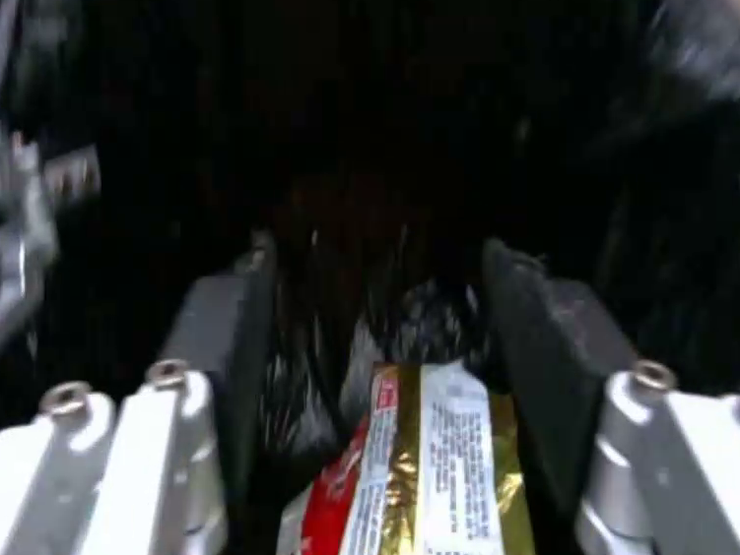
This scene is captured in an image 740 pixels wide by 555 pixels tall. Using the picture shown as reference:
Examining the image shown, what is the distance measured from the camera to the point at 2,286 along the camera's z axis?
12.1 centimetres

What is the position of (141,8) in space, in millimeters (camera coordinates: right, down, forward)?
(-83, -74, 168)

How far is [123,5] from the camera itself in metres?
0.164

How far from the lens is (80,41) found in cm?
15.7

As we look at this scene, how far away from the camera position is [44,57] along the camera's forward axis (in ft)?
0.487

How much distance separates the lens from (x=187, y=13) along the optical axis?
0.184 m

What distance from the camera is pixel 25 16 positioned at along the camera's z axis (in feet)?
0.475

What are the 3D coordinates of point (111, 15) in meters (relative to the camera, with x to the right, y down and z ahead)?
(-0.091, -0.070, 0.163)

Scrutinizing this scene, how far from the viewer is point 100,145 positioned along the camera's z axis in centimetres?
16.7

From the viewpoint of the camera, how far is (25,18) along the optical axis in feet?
0.475

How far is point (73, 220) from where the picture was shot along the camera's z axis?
0.508 feet

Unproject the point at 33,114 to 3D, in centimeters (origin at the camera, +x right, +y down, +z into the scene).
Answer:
(-10.9, -4.0, 14.8)
